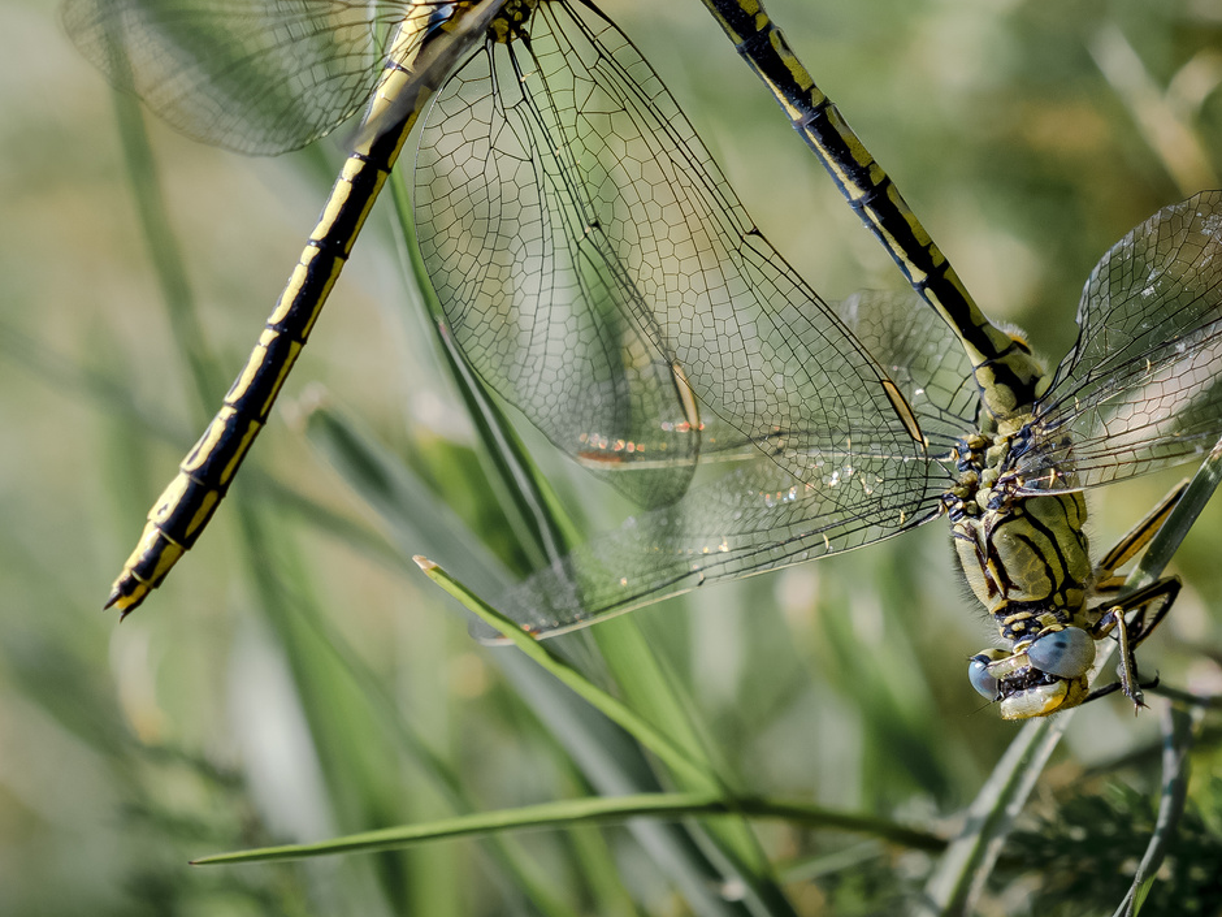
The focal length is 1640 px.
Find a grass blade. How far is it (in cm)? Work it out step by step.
Location: (590, 813)
Edge pixels: (200, 860), (935, 834)
Size in the image = sqrt((935 - 200)^2 + (860 - 834)^2) = 735 px
Physical size: about 4.1 cm
Depth = focal length * physical size / size in the image = 1640 * 4.1 / 735 = 9.1 cm
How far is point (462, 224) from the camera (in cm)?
12.1
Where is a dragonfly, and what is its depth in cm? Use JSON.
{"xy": [1090, 427], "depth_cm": 10.3}
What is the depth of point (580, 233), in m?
0.119
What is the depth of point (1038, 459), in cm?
10.2
